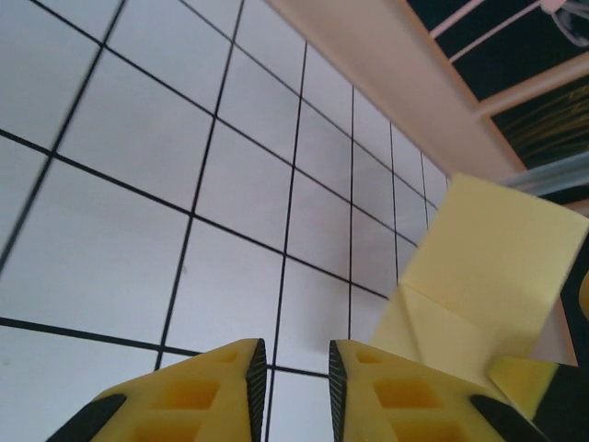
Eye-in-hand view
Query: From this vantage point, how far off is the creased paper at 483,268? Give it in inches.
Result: 10.1
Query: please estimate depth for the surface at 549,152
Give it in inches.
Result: 27.1
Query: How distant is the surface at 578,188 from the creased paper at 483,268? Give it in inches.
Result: 24.4
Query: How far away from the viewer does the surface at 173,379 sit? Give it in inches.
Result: 2.8
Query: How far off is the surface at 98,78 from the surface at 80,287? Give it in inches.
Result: 5.8
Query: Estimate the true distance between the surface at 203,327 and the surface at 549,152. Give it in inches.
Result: 28.7
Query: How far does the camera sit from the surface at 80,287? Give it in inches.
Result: 8.5
